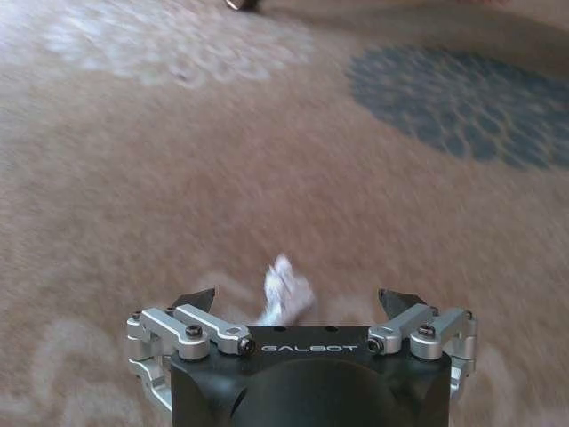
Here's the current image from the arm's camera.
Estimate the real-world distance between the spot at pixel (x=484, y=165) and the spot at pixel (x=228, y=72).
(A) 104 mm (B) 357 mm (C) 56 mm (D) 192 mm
B
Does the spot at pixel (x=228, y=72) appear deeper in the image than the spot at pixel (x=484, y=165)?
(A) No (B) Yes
B
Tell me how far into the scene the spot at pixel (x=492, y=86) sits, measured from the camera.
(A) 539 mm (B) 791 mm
A
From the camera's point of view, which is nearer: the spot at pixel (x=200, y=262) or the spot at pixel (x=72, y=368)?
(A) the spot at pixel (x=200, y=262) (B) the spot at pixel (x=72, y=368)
B
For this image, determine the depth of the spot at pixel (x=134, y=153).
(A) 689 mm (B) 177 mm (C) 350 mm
C
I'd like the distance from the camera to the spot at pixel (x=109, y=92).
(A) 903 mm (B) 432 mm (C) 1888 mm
B
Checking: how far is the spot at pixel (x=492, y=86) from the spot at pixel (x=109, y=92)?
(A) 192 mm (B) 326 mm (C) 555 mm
C
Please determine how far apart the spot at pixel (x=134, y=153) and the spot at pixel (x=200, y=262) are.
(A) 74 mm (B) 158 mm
B
